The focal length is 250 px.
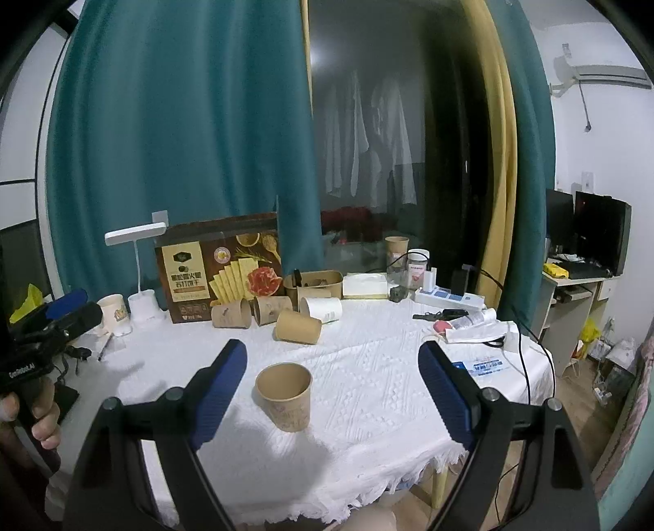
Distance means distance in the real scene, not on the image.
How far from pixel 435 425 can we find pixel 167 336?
617 mm

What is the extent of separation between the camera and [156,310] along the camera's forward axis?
61.4cm

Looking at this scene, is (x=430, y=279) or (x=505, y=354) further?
(x=430, y=279)

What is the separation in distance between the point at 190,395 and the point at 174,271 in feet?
1.964

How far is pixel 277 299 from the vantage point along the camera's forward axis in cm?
60.2

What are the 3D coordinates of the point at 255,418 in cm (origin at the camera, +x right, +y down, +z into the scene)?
(-11.5, 22.1, 32.4)

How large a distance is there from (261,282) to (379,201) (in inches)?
37.94

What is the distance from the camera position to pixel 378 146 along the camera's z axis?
4.171 feet

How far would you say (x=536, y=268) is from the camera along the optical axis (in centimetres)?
78.2

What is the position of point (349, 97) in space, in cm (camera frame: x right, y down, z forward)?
(9.7, -90.1, 104.8)

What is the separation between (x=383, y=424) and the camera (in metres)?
0.308

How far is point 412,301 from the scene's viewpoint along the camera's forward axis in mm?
671

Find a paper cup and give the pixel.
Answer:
[284, 395]

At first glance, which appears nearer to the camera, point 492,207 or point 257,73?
point 257,73

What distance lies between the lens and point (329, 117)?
1017mm

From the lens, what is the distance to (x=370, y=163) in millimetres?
1258

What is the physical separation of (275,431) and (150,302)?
551 millimetres

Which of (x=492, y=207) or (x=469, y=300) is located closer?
(x=469, y=300)
